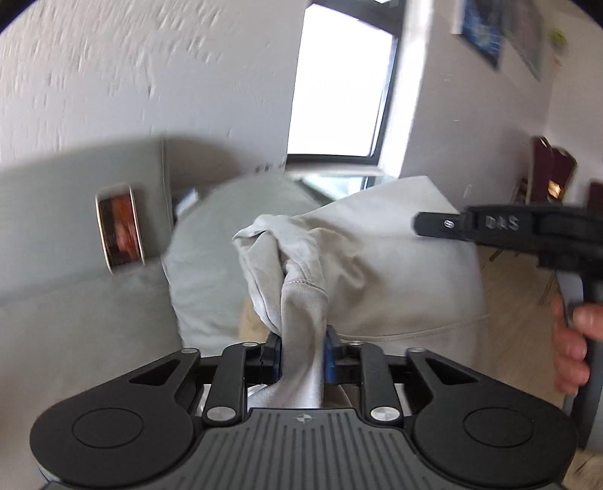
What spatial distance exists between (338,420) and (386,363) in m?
0.031

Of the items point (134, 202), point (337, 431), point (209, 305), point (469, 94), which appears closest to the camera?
point (337, 431)

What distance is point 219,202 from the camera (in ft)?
1.689

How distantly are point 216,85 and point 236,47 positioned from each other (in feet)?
0.354

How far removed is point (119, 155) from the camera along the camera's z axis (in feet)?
1.359

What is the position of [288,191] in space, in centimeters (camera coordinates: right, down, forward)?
(-3.3, -14.3, 53.7)

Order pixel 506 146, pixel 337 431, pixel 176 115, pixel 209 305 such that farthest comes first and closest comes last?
pixel 506 146, pixel 176 115, pixel 209 305, pixel 337 431

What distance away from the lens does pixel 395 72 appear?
0.826 metres

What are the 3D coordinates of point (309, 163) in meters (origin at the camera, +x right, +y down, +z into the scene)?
(0.014, -0.335, 0.893)

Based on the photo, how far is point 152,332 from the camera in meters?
0.347

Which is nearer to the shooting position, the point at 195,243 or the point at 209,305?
the point at 209,305

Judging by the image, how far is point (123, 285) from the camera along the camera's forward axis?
0.411 m

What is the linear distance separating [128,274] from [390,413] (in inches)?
19.95

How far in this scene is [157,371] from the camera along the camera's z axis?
0.075 m

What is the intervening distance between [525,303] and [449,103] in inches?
43.02

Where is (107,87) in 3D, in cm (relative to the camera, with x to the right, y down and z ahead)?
(-41.8, -37.4, 39.1)

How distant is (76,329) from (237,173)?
0.514 metres

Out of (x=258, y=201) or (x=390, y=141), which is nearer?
(x=258, y=201)

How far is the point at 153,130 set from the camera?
0.501 m

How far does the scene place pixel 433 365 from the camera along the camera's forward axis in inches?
3.21

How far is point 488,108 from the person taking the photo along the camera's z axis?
1042 mm

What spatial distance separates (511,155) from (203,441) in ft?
6.929
